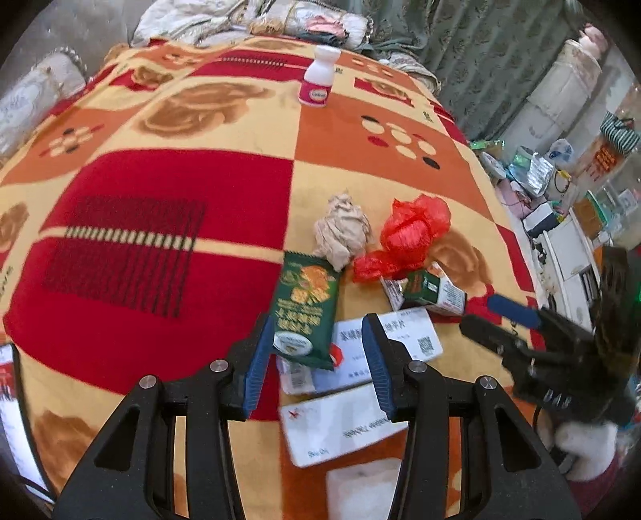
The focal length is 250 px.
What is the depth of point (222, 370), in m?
0.075
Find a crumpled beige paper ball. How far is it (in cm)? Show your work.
Position in the image: (343, 232)
Endpoints: (322, 218), (365, 251)
Size in pixels = √((365 - 322)² + (251 - 218)²) = 54 px
Physical size ≈ 4.4 cm
Depth = focal length × physical size / size in pixels = 250 × 4.4 / 54 = 20.4 cm
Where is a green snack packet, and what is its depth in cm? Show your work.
Position in the image: (309, 312)
Endpoints: (271, 308), (336, 312)
Size in pixels = √((336 - 271)² + (312 - 308)²) = 65 px
Physical size ≈ 4.3 cm
Depth = focal length × physical size / size in pixels = 250 × 4.3 / 65 = 16.5 cm
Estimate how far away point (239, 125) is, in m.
0.274
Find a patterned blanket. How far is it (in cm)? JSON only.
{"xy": [160, 248], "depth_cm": 17.5}
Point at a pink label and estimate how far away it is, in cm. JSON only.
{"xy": [314, 94], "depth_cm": 32.7}
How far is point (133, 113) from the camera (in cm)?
33.0
